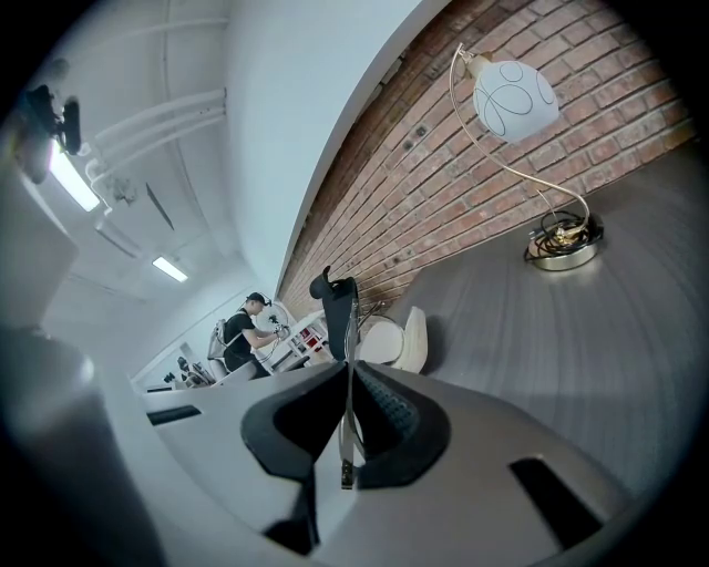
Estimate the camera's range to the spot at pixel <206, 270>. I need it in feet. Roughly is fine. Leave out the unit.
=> 12
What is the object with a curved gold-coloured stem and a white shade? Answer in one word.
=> Lamp
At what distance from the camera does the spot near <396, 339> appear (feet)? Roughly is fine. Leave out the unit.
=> 1
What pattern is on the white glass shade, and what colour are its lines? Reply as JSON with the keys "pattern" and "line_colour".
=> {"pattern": "looping ovals", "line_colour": "black"}
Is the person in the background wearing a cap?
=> Yes, a dark cap.
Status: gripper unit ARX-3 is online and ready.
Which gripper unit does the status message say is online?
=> ARX-3
